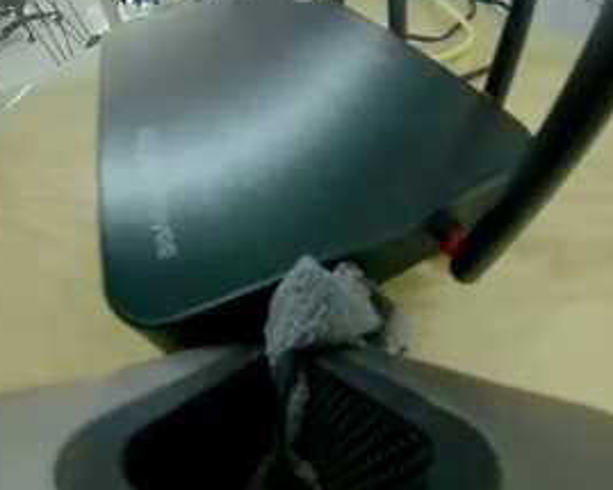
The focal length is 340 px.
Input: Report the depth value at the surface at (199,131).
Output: Close to 5.3 in.
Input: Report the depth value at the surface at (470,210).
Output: Close to 4.7 in.
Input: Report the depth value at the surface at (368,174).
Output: Close to 4.6 in.
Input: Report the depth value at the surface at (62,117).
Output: Close to 8.7 in.
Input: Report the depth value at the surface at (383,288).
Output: Close to 5.6 in.
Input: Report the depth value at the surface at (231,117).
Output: Close to 5.4 in.
